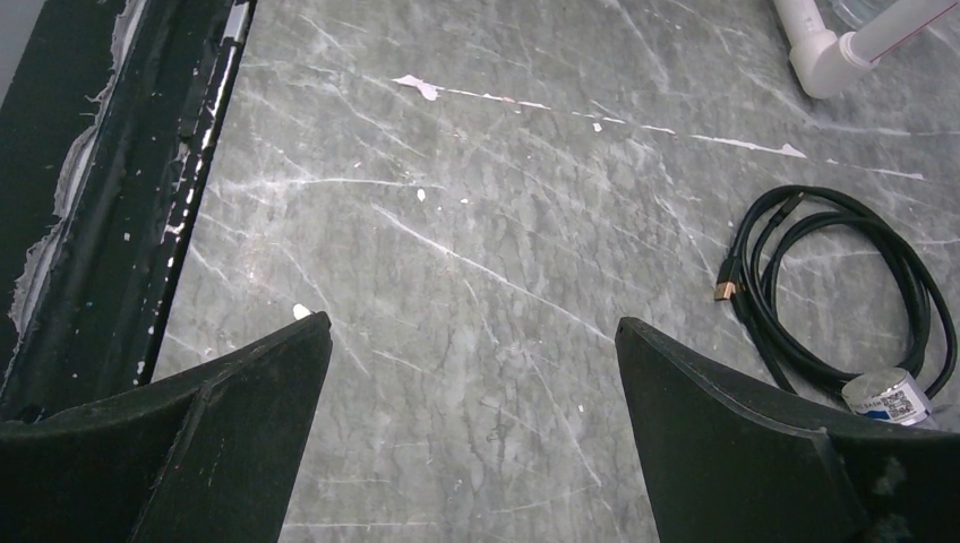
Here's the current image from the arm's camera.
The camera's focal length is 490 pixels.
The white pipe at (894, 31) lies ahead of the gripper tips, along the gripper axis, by 25.8 cm.
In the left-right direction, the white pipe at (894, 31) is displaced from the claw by 28.2 cm to the right.
